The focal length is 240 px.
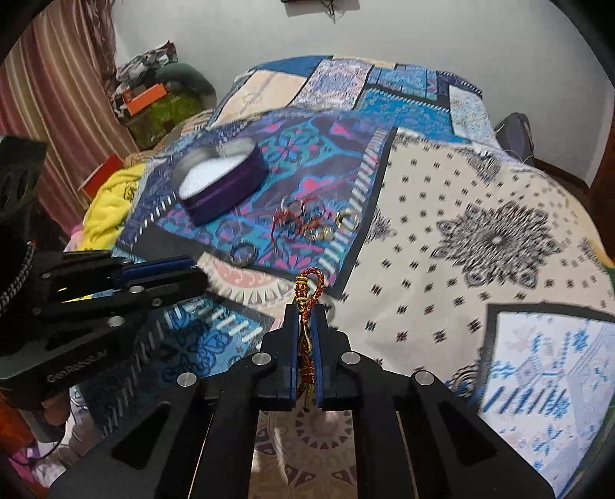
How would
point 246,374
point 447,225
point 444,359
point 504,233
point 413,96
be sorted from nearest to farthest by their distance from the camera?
point 246,374
point 444,359
point 504,233
point 447,225
point 413,96

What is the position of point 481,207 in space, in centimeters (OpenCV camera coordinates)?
(16.2, -4.1, 16.3)

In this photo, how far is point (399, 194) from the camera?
192 millimetres

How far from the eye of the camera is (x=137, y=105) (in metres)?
1.041

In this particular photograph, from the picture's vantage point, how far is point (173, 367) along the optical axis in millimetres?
122

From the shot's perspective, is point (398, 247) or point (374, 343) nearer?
point (374, 343)

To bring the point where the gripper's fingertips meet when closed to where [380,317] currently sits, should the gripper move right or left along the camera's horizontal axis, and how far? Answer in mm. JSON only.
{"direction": "right", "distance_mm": 49}

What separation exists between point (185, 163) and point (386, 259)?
23.4 centimetres

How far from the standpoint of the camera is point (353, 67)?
0.529 m

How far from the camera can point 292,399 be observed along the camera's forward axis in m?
0.064

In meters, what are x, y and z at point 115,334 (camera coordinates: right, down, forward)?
(-0.077, 0.033, 0.072)

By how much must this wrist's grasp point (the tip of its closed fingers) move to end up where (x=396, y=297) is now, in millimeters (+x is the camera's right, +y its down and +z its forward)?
(62, -8, 14)

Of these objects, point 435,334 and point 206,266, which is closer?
point 435,334

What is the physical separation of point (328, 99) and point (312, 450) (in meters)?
0.630

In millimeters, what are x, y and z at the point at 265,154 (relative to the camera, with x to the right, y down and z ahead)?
(-39, -114, 253)

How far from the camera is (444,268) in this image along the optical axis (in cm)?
13.7

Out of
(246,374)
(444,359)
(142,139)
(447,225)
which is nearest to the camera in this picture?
(246,374)

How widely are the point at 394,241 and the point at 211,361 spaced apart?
0.156 m

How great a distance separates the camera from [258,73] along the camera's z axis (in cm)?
55.7

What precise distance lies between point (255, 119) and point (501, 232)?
13.61 inches

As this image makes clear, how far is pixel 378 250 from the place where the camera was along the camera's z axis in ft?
0.556

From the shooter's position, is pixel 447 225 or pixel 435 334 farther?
pixel 447 225

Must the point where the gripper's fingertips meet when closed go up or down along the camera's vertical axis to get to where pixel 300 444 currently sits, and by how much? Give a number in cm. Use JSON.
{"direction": "down", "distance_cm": 6.1}

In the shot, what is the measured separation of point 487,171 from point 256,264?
24.6cm

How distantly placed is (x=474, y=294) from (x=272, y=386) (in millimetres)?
117

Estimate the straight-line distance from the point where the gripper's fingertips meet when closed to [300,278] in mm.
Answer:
23

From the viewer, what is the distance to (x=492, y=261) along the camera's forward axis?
11.7 centimetres
